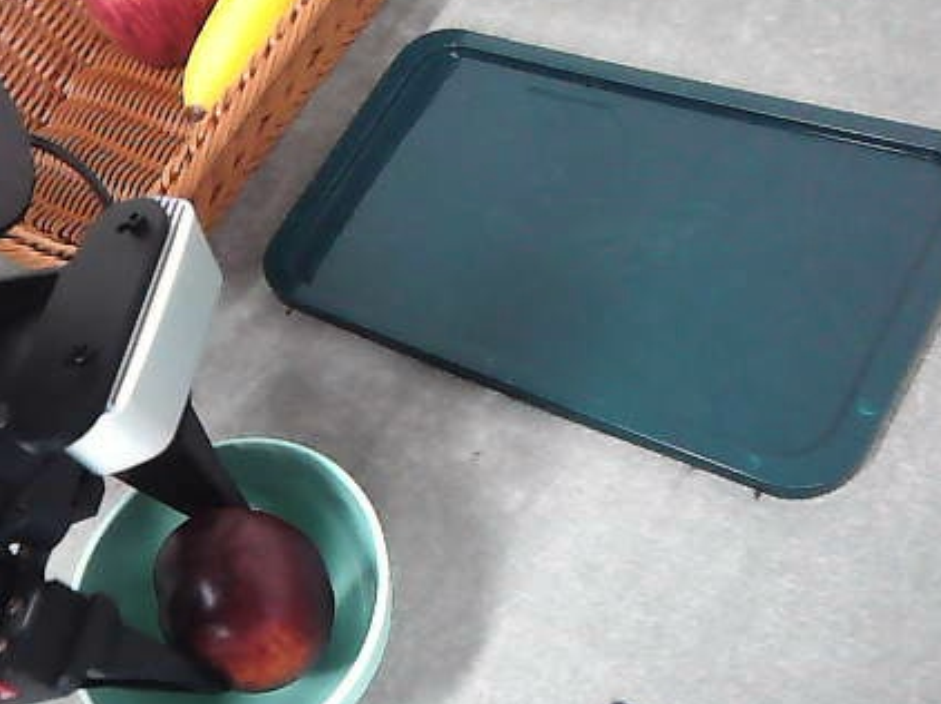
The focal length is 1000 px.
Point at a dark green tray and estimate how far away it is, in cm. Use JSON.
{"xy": [712, 272], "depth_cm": 39.6}
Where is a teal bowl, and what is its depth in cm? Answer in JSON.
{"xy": [286, 480], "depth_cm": 36.1}
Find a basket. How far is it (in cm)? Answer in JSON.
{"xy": [83, 94], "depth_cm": 54.7}
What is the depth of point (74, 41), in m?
0.544
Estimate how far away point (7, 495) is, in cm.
26.6
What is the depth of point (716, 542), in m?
0.356
